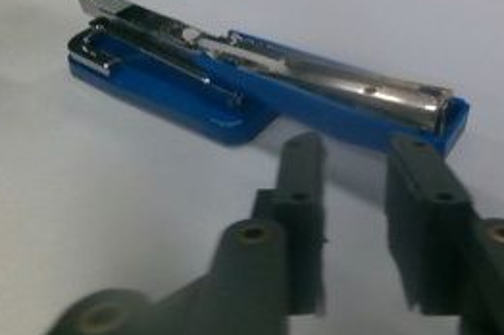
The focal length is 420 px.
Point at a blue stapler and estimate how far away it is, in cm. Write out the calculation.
Location: (220, 83)
Endpoints: (244, 141), (274, 44)
Size in pixels = sqrt((274 - 244)^2 + (141 - 44)^2) = 102 px
Actual size: about 4.4 cm
Depth = focal length * actual size / size in pixels = 420 * 4.4 / 102 = 18.1 cm
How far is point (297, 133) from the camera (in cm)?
18.6
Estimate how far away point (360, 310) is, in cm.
12.7
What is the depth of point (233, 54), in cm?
17.8
